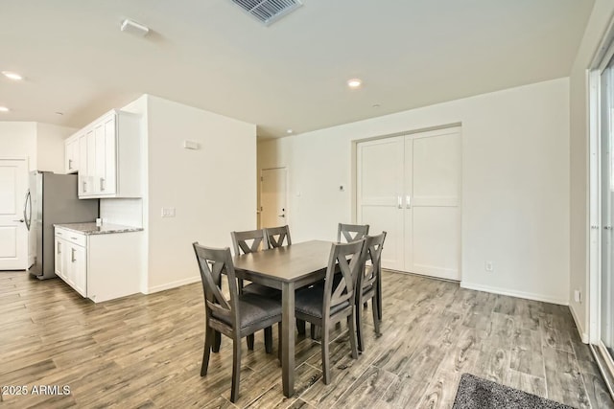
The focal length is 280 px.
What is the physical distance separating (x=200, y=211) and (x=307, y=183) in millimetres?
2222

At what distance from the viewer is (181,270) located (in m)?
4.01

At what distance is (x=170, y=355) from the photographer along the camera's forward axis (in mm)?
2225

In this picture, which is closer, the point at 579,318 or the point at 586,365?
the point at 586,365

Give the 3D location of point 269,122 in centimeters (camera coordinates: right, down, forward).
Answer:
(-66, -143, 487)

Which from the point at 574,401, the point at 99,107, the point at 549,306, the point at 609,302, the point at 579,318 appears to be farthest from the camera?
the point at 99,107

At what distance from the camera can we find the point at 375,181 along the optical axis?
194 inches

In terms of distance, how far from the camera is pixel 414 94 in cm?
364

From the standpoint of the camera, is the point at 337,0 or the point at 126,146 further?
the point at 126,146

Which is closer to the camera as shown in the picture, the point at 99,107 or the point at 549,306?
the point at 549,306

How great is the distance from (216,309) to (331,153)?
396cm

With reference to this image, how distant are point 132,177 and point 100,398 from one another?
271 centimetres

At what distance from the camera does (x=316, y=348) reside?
233 cm

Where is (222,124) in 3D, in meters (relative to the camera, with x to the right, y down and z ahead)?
(-1.36, -1.30, 4.51)

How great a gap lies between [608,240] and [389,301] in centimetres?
202

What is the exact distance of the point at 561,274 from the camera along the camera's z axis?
3.21 m

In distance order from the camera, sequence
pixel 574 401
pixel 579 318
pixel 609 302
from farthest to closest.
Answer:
pixel 579 318, pixel 609 302, pixel 574 401

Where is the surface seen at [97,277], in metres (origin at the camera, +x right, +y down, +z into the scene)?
(-2.51, 0.87, 3.37)

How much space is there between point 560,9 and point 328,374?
3087 mm

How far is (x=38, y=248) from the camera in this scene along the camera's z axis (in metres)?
4.34

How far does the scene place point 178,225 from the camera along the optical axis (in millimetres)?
3988

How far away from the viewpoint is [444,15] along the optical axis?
209 cm

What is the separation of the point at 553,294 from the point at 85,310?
17.4 ft
